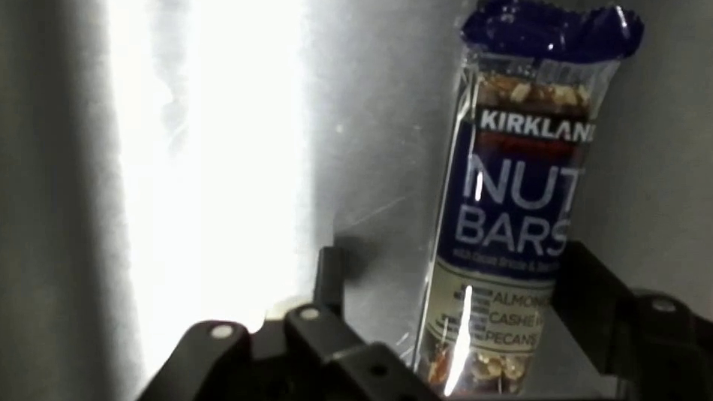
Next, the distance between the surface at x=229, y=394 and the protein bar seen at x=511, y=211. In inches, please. I'd say 3 inches.
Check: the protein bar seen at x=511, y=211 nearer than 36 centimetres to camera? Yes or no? yes
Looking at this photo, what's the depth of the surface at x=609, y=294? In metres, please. It's roughly 0.13 metres from the lens.
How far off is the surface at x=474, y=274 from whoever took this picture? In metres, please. Roughly 0.15 metres.
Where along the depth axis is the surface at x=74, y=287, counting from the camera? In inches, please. The camera is 7 inches from the surface at x=74, y=287.
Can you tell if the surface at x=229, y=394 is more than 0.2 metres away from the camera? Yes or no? no
